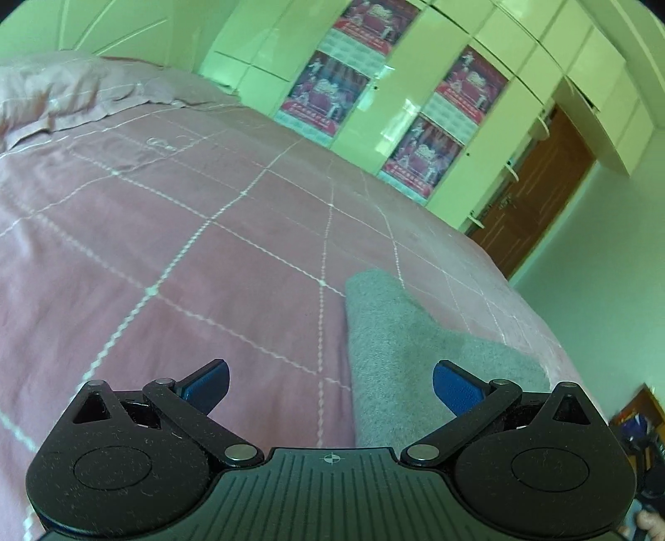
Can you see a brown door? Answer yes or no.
Yes
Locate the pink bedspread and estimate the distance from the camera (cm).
(x=166, y=233), 27 centimeters
